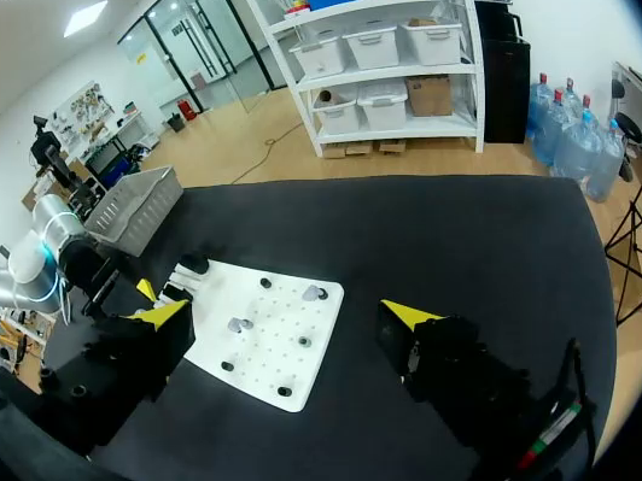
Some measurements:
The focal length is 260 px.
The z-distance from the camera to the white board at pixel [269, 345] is 27.7cm.
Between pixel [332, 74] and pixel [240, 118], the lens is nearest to pixel [332, 74].
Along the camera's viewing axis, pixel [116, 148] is 279.2cm out.
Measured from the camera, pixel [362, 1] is 83.4cm away.
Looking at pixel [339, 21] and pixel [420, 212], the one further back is pixel [339, 21].
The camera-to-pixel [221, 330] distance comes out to 30.3cm.
